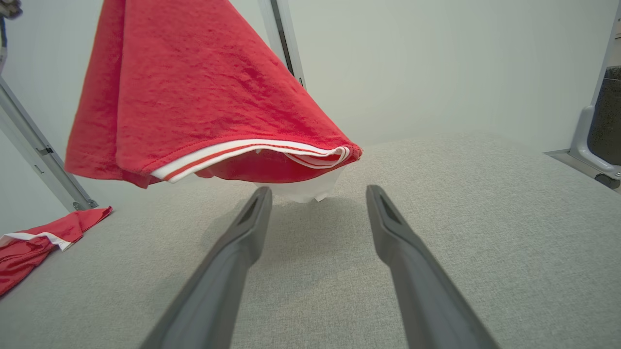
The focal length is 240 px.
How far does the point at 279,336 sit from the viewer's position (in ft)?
0.774

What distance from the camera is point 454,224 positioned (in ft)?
0.987

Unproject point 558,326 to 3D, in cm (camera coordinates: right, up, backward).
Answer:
(21.8, -13.4, -19.3)

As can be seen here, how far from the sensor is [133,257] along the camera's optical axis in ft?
1.235

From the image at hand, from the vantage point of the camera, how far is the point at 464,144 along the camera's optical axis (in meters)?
0.475

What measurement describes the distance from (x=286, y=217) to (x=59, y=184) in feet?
3.666

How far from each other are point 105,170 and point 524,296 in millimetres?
385

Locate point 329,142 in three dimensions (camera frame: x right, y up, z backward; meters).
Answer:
(0.019, 0.031, -0.240)

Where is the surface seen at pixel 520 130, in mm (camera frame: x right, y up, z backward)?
(790, 162, -869)

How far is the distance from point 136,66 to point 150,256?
0.310m

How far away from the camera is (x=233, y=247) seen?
3.00 inches

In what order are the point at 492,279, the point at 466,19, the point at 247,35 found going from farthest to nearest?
the point at 466,19, the point at 492,279, the point at 247,35

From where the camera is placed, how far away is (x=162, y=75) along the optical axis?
0.186 m

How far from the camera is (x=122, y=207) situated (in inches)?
22.08

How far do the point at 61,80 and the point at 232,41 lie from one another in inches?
40.93

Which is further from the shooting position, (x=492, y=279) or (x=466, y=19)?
(x=466, y=19)

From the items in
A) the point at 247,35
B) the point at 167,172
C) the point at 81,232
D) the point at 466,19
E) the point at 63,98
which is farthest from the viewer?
the point at 63,98

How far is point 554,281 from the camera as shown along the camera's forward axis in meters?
0.221

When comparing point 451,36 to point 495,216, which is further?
point 451,36

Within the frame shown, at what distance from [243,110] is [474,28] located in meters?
0.876

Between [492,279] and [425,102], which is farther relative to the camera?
[425,102]

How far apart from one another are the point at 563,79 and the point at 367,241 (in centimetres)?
101.5

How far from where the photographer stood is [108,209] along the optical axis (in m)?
0.544
